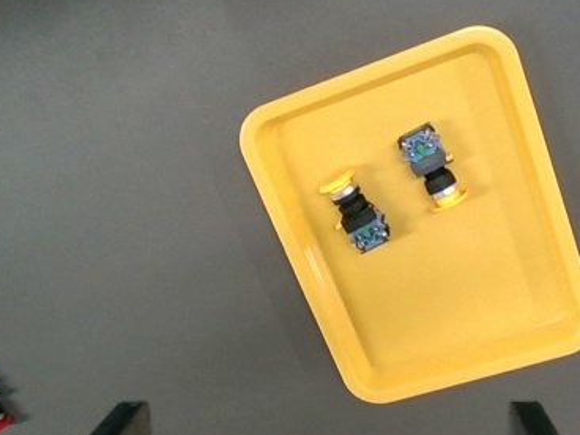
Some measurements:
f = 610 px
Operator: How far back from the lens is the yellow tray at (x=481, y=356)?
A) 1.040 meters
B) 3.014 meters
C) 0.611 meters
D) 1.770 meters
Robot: C
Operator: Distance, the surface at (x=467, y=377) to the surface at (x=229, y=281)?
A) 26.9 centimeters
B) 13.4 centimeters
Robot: A
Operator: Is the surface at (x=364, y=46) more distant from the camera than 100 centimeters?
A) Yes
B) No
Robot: B
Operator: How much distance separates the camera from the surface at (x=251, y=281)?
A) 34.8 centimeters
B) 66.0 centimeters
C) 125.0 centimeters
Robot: B
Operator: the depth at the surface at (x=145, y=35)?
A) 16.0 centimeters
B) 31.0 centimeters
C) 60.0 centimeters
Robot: C
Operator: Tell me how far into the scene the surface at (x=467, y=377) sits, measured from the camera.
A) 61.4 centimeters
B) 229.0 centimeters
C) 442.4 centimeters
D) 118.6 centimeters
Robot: A
